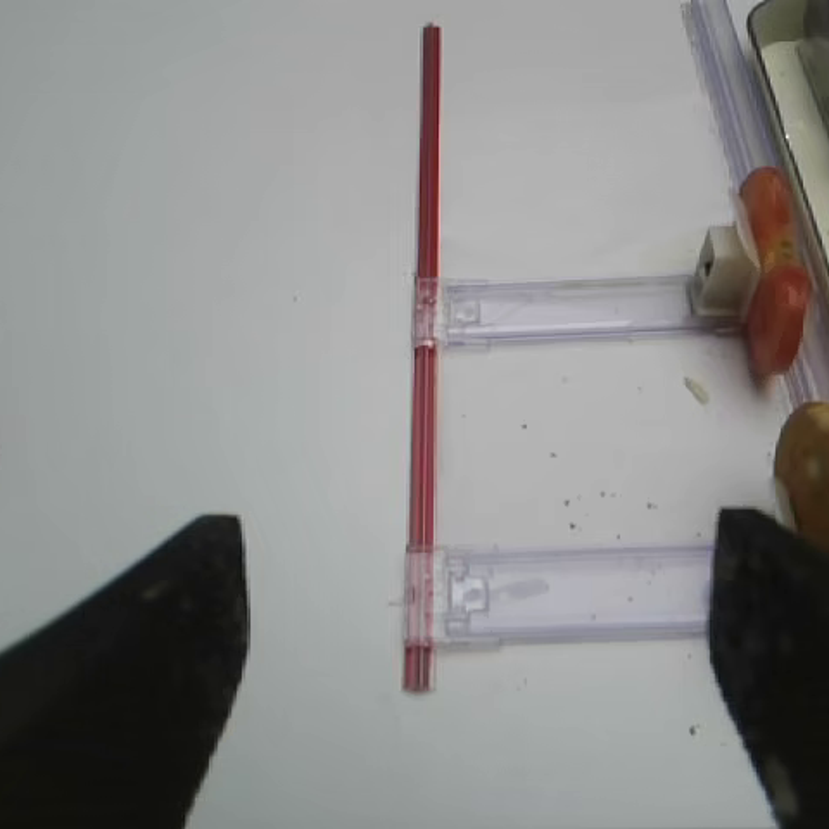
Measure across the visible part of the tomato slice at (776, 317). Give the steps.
Physical span ≈ 4.8 cm
Opposite edges: (765, 378), (786, 266)
Span in pixels = √((786 − 765)² + (378 − 266)²) = 114 px
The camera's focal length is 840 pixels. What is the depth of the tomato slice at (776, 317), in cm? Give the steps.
Depth = focal length × physical span ÷ span in pixels = 840 × 4.8 ÷ 114 = 35.4 cm
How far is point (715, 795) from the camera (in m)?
0.293
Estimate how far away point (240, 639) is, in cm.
11.8
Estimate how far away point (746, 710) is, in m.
0.107
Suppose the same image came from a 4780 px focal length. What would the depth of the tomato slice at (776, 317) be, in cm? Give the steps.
Depth = focal length × physical span ÷ span in pixels = 4780 × 4.8 ÷ 114 = 201.3 cm
